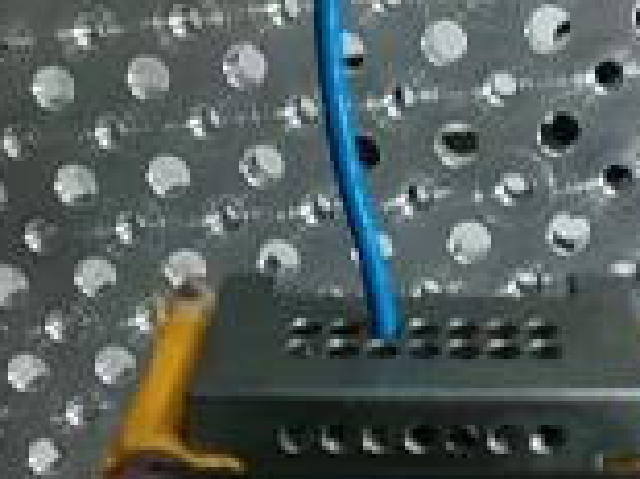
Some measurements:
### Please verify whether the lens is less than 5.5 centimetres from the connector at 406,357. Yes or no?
No

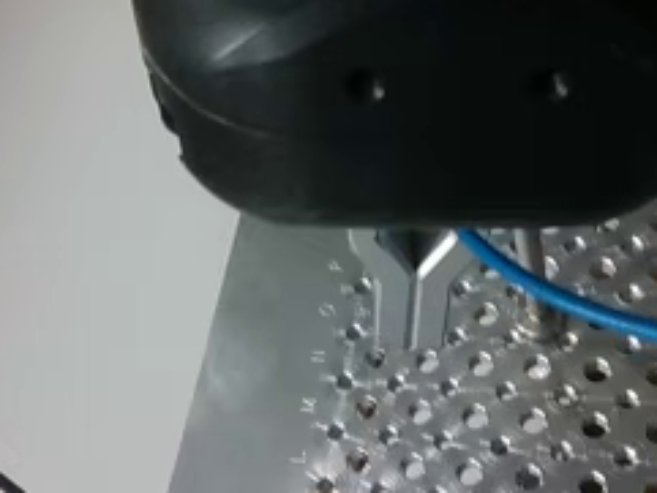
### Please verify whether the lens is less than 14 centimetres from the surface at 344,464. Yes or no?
No

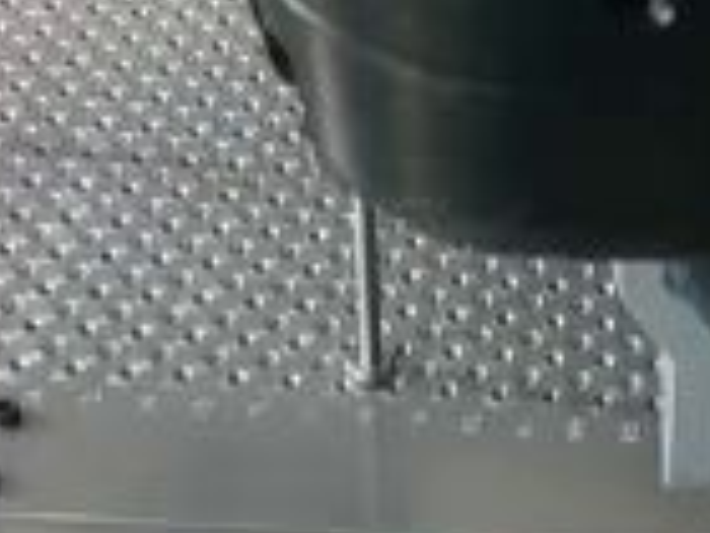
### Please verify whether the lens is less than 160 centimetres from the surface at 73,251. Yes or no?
Yes

